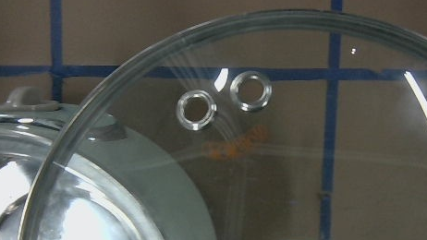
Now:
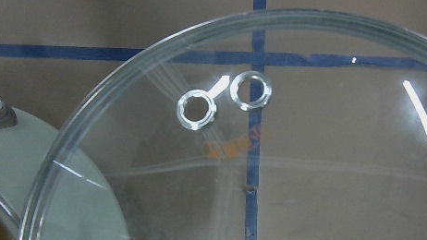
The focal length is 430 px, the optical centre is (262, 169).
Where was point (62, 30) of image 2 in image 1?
hidden
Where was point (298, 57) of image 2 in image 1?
[369, 71]
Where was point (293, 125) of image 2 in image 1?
[365, 133]
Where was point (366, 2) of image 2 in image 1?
out of view
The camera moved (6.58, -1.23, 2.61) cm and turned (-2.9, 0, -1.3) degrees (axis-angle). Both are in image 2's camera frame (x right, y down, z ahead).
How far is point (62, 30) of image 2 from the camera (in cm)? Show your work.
Match in image 1: hidden, so can't triangulate
Depth ≈ 34.2 cm
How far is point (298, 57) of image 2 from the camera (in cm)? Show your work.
Match in image 1: (369, 71)
Lens distortion: small
Corrected for the turn = (369, 71) rotated by (2.9, 0, 1.3) degrees = (373, 50)
Parallax in x = 373 − 298 = 75 px
Pixels from centre = 373 − 262 = 111 px
Depth = (focal length × move right − pixels from centre × move ahead) / parallax = (430 × 6.58 − 111 × 2.61) / 75 = (2829.4 − 289.71) / 75 = 2539.69 / 75 = 33.9 cm
